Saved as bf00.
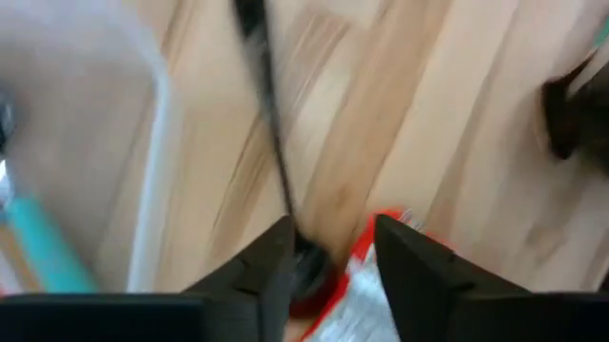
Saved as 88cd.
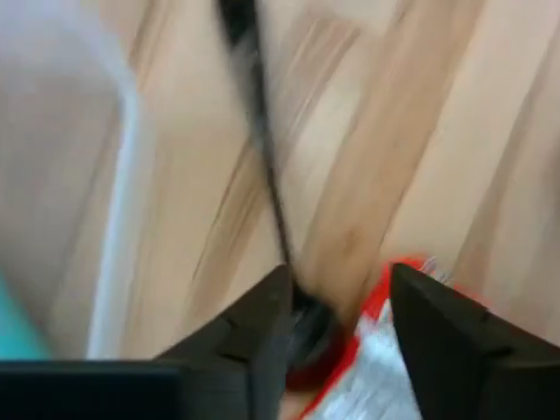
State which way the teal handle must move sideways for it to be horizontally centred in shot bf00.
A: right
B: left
A: right
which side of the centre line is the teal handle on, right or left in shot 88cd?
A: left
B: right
A: left
